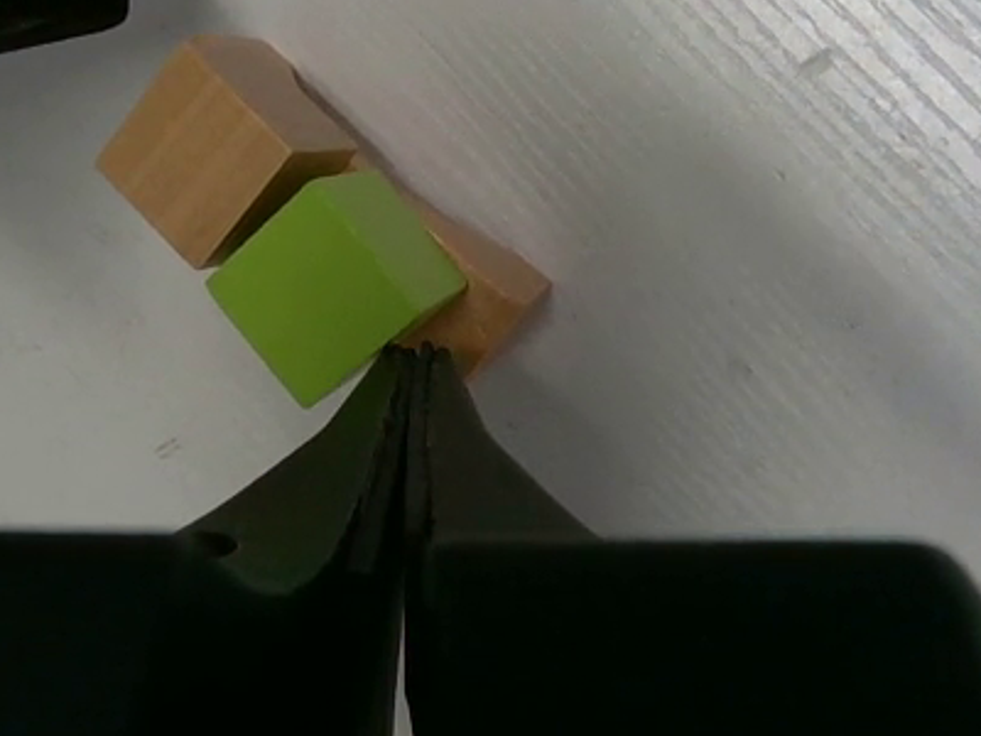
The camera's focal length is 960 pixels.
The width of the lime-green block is 32 mm.
